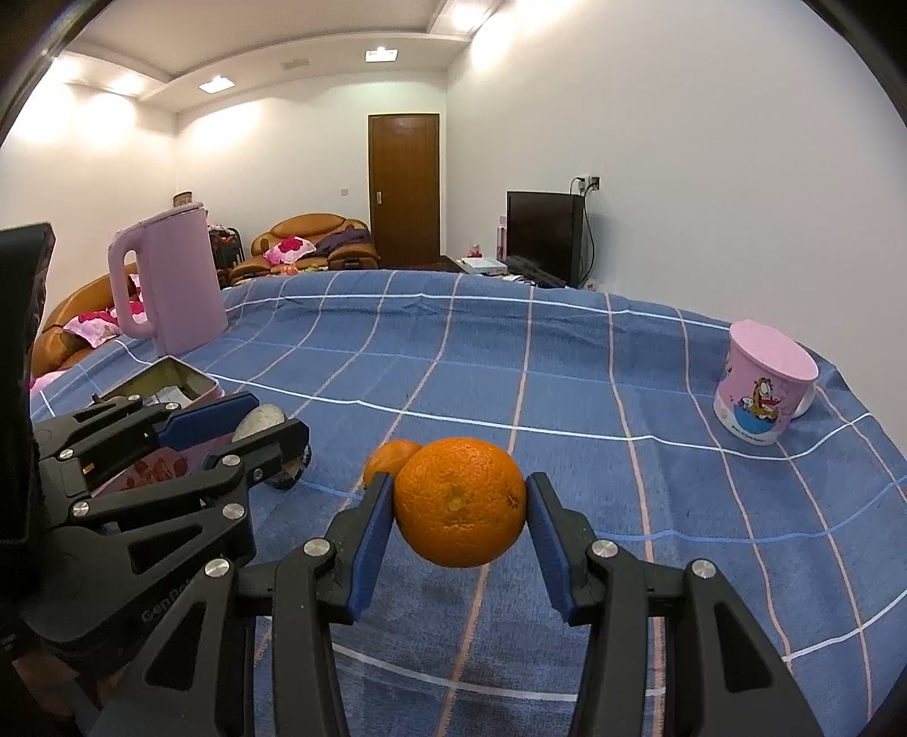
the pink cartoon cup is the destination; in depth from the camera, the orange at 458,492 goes farther
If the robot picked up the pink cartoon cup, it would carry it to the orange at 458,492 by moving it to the left in the frame.
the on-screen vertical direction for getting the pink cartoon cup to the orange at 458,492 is down
